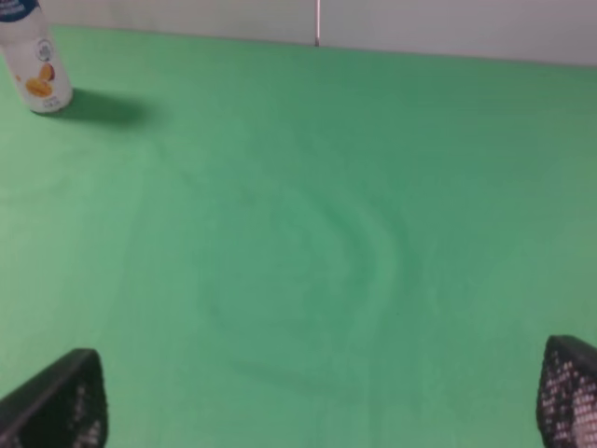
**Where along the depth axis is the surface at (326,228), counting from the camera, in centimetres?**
The surface at (326,228) has a depth from the camera of 47.9 cm.

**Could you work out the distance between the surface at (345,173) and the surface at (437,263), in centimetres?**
The surface at (437,263) lies at a distance from the surface at (345,173) of about 12.8 cm.

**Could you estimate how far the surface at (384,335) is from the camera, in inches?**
The estimated depth of the surface at (384,335) from the camera is 16.1 in.

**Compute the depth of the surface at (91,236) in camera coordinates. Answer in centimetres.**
In this image, the depth of the surface at (91,236) is roughly 47.5 cm.

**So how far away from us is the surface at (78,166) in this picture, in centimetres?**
Relative to the camera, the surface at (78,166) sits at a depth of 53.4 cm.

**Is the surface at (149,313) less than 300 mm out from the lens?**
No.

